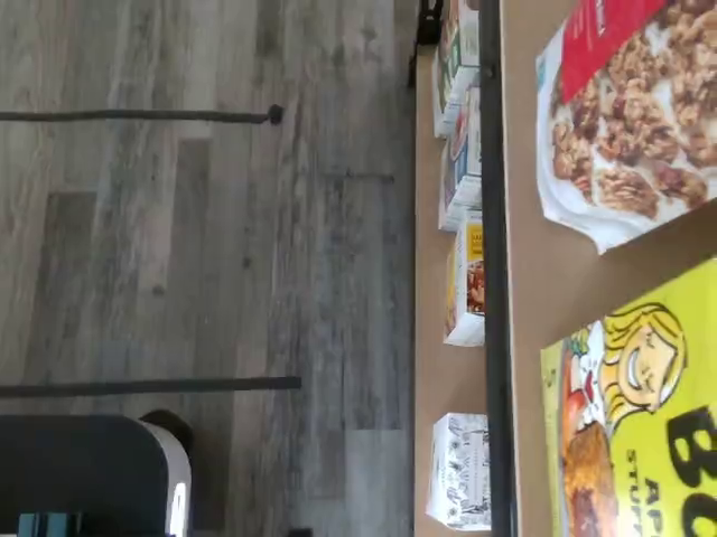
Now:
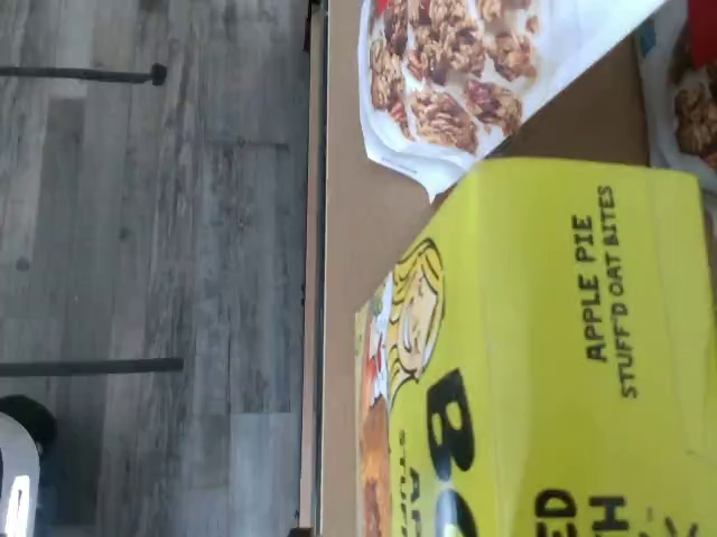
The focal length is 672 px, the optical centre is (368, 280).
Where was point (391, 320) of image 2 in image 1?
[606, 362]
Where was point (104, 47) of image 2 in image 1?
[226, 90]
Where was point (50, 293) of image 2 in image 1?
[183, 316]
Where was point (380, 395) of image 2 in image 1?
[593, 421]
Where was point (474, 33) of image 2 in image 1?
[669, 131]
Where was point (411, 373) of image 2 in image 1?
[642, 406]
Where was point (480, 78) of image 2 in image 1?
[670, 165]
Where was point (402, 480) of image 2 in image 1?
[633, 488]
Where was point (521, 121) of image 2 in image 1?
[705, 198]
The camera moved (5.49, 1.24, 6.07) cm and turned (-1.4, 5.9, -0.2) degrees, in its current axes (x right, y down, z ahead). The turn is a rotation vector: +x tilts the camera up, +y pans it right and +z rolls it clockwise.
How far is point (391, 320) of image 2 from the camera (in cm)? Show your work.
Same point in image 1: (606, 362)
Lens distortion: small
With the camera's turn undone = (606, 362) rotated by (1.4, -5.9, 0.2) degrees = (530, 344)
Disparity in x = 530 − 391 = 139 px
Pixels from centre = 530 − 368 = 162 px
Depth = (focal length × move right − pixels from centre × move ahead) ÷ disparity = (672 × 5.49 − 162 × 6.07) ÷ 139 = (3689.28 − 983.34) ÷ 139 = 2705.94 ÷ 139 = 19.5 cm
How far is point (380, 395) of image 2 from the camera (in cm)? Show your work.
Same point in image 1: (593, 421)
Lens distortion: small
With the camera's turn undone = (593, 421) rotated by (1.4, -5.9, 0.2) degrees = (517, 401)
Disparity in x = 517 − 380 = 137 px
Pixels from centre = 517 − 368 = 149 px
Depth = (focal length × move right − pixels from centre × move ahead) ÷ disparity = (672 × 5.49 − 149 × 6.07) ÷ 137 = (3689.28 − 904.43) ÷ 137 = 2784.85 ÷ 137 = 20.3 cm
